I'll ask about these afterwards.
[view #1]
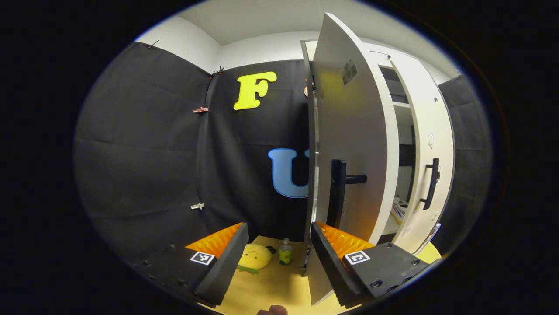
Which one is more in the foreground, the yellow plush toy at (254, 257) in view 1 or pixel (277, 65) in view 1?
The yellow plush toy at (254, 257) in view 1
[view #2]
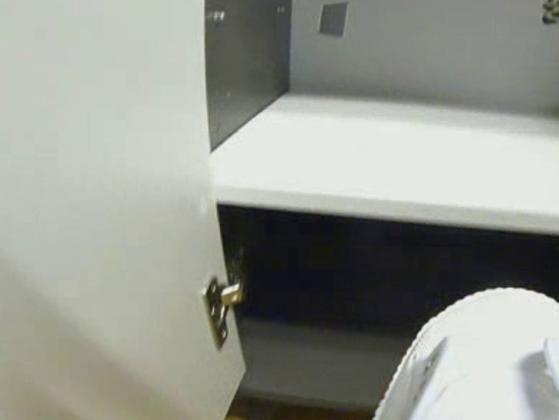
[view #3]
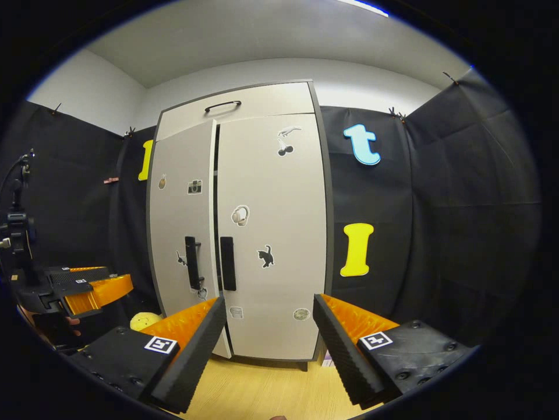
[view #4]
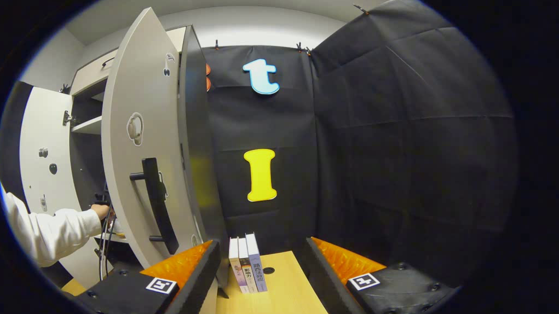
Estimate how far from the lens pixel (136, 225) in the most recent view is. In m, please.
0.139 metres
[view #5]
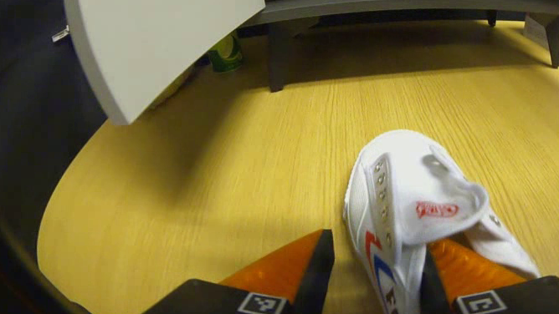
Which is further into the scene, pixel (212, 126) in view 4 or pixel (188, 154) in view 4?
Pixel (212, 126) in view 4
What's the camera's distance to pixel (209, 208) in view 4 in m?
0.481 metres
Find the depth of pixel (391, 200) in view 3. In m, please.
0.895 metres
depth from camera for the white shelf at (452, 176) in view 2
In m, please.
0.305 metres
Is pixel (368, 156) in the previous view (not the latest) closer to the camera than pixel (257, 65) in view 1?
Yes
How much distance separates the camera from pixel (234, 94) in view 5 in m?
0.416 metres
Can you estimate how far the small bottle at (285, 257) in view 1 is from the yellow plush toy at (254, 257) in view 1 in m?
0.144 metres
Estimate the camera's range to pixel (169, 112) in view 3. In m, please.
0.476 metres
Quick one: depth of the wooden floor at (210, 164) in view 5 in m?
0.308 metres
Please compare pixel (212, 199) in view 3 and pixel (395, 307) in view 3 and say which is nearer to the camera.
Pixel (212, 199) in view 3
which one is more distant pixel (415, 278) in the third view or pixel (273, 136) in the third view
Pixel (415, 278) in the third view
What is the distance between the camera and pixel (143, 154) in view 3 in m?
0.873 metres
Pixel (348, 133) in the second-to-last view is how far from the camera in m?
0.788 metres
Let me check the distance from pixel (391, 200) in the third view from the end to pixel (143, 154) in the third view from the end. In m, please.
1.482 metres
